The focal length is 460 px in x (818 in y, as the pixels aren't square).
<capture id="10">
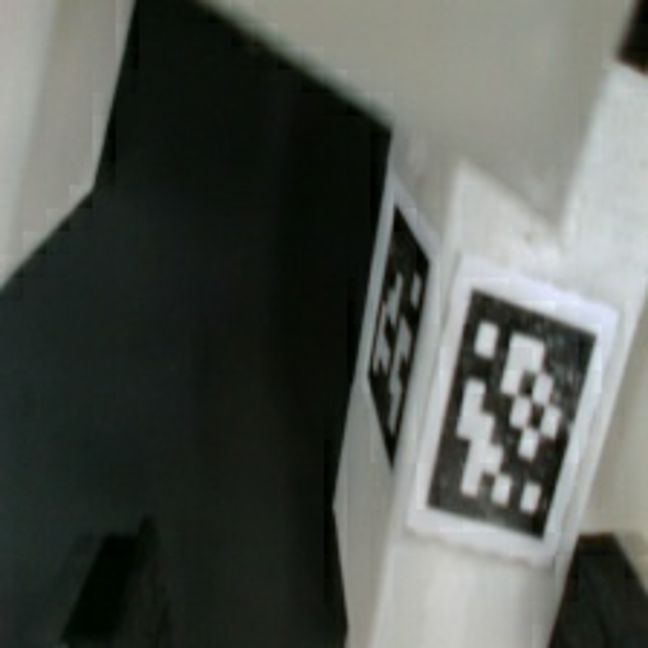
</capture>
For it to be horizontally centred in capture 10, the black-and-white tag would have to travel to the left.
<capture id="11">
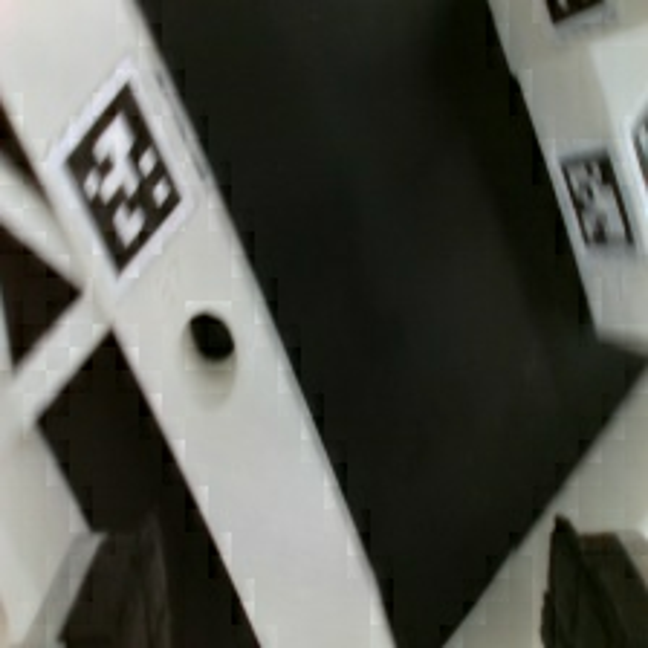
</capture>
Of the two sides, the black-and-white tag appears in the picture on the right.
